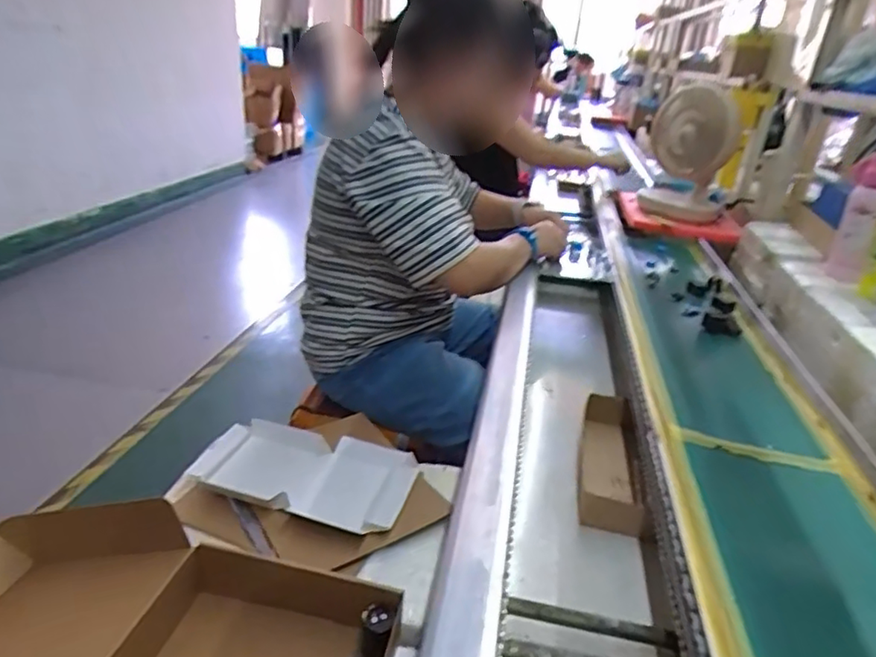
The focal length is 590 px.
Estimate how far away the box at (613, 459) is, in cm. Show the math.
Edges: (612, 396), (612, 532)
Real size ≈ 17.2 cm
Apparent size = 532 - 396 = 136 px
Depth = focal length · real size / apparent size = 590 · 17.2 / 136 = 74.6 cm
